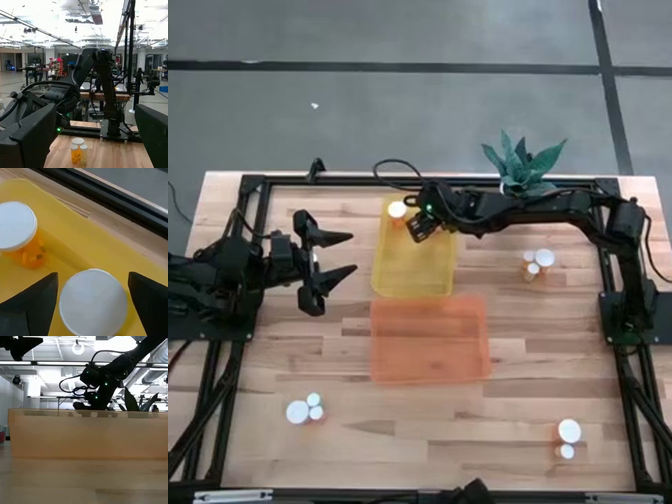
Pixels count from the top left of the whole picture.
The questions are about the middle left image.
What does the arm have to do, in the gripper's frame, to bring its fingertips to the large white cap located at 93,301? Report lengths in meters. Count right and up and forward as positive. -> [-0.004, -0.004, -0.020]
